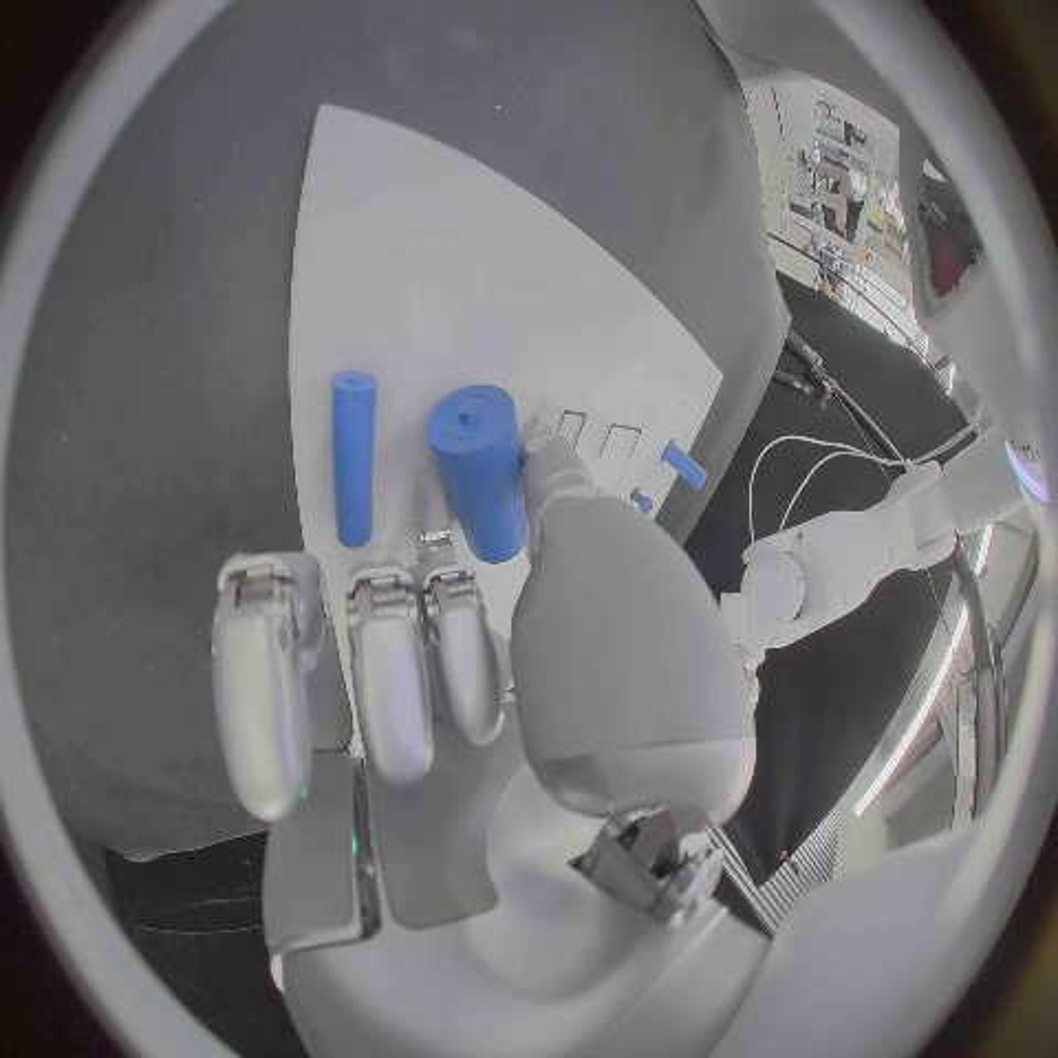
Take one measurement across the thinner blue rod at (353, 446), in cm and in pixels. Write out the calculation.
Physical size ≈ 4.9 cm
Endpoints: (353, 373), (353, 545)
Size in the image = 545 - 373 = 172 px
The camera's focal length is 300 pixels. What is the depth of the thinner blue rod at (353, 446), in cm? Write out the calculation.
Distance = focal length · physical size / size in the image = 300 · 4.9 / 172 = 8.5 cm
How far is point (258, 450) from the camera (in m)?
0.077
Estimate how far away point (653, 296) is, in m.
0.152
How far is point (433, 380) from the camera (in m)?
0.103
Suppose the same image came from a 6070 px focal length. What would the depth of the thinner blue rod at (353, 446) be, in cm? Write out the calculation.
Distance = focal length · physical size / size in the image = 6070 · 4.9 / 172 = 172.9 cm
